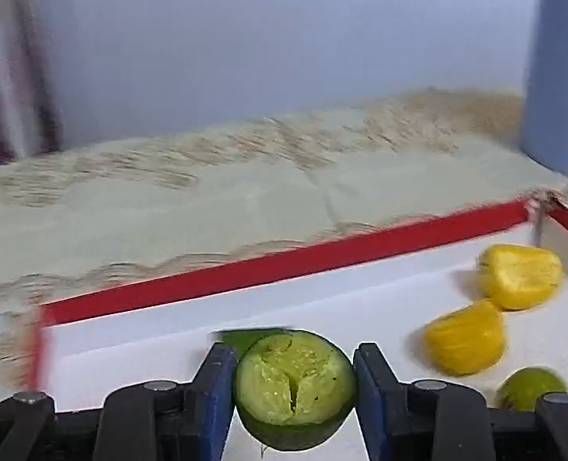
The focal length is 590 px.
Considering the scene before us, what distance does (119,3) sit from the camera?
3.814 feet

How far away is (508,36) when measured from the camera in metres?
1.140

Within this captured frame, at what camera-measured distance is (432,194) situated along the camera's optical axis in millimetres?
455

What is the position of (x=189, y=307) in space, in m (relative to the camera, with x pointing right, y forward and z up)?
(-0.052, 0.323, -0.042)

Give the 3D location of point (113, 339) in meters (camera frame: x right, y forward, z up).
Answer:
(-0.094, 0.316, -0.061)

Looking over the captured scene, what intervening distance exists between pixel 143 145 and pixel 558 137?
392mm

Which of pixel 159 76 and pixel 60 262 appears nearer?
pixel 60 262

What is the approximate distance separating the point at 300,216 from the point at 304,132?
17.0cm

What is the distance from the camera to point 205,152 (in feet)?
1.803

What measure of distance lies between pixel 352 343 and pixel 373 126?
33.3 centimetres

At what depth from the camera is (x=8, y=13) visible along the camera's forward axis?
1000mm

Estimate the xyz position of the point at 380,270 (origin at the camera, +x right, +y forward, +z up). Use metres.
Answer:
(0.056, 0.346, -0.024)

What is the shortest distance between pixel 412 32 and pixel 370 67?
0.374 feet

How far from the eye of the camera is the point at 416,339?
12.05 inches

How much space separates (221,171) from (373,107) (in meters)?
0.224

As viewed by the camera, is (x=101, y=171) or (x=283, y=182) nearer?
(x=283, y=182)

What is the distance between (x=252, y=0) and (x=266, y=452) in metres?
1.061

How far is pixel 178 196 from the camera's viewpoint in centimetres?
47.7

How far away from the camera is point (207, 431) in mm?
100

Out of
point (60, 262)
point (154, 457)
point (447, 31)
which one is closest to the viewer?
point (154, 457)

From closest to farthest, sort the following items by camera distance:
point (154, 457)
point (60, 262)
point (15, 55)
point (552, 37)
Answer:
point (154, 457)
point (60, 262)
point (552, 37)
point (15, 55)

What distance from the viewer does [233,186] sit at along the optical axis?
0.488 meters

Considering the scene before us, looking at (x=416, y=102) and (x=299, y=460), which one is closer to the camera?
(x=299, y=460)
